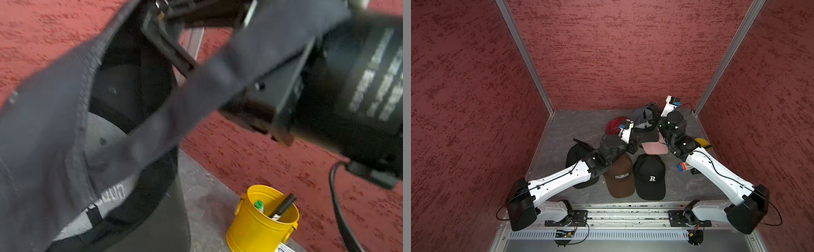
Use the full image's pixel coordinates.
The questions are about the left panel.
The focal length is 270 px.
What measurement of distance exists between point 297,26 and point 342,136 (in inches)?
1.87

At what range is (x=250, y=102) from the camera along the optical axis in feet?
0.34

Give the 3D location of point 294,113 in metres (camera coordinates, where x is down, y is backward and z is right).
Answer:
(-0.004, -0.124, 0.038)

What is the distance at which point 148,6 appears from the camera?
0.17 metres

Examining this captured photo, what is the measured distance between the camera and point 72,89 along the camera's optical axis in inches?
6.83

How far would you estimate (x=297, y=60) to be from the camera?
4.00 inches

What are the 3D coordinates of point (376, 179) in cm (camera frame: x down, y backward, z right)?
(2.1, -12.1, 6.8)

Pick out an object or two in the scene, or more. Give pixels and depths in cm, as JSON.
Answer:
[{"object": "yellow bucket", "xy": [257, 234], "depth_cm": 50.2}, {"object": "grey cap", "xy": [30, 171], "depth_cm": 18.9}, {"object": "strap", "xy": [231, 70], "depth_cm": 10.5}]

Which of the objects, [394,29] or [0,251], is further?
[0,251]

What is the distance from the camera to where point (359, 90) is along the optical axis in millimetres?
114

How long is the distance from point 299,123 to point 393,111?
3.0 centimetres

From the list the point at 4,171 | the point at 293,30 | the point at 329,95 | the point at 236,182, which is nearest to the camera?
the point at 293,30

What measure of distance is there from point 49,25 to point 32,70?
0.279 ft

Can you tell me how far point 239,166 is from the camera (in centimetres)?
76.3

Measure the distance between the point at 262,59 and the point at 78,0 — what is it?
19.75 inches

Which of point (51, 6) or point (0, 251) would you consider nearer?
point (0, 251)

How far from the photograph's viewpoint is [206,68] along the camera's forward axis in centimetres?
11.0

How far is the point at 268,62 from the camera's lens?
100mm
